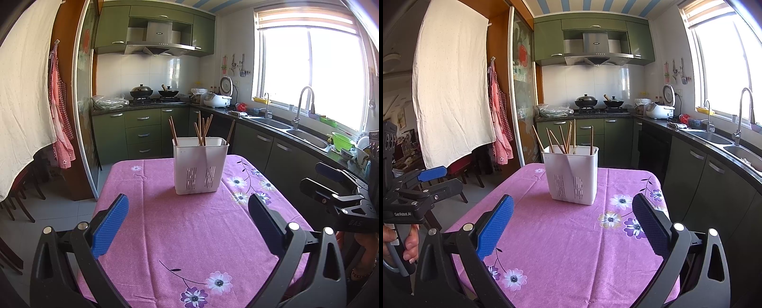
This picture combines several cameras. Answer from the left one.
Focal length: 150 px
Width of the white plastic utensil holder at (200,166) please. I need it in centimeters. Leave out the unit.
13.5
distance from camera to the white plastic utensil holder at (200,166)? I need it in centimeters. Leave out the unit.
38.0
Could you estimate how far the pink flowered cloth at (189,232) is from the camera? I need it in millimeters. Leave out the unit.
302
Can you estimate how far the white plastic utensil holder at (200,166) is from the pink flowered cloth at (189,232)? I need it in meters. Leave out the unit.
0.171
